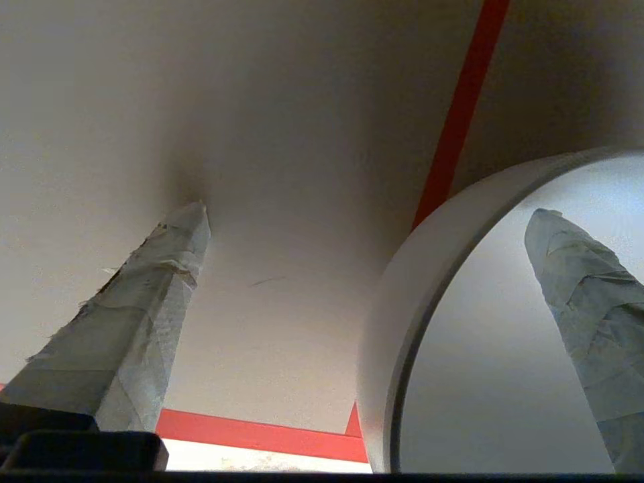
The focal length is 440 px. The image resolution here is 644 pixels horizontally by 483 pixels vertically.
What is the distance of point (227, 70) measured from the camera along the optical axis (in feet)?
0.362

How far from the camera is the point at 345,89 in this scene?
0.118 metres

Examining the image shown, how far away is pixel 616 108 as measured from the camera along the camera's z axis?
0.143 m

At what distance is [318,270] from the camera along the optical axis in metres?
0.124

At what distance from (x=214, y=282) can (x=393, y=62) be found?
0.257ft

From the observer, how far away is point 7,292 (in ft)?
0.338

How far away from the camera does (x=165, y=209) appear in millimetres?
111

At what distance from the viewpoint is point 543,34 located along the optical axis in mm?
134

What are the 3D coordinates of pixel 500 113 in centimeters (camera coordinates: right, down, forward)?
(5.5, -3.9, 13.2)

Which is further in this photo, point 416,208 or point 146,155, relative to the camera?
point 416,208

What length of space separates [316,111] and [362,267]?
46mm

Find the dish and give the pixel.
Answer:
(439, 268)

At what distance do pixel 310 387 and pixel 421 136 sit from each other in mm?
81

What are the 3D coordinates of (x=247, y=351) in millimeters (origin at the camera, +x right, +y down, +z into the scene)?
(-21, 31, 123)

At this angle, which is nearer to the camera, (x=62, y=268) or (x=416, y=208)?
(x=62, y=268)

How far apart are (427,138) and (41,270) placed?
0.350 feet

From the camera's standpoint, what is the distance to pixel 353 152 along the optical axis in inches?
4.78

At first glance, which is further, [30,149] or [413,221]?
[413,221]
